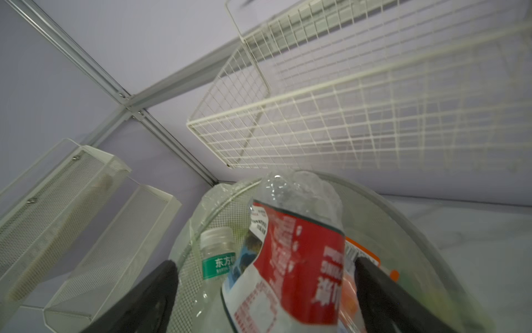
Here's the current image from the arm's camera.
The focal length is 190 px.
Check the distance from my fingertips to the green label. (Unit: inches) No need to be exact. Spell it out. five inches
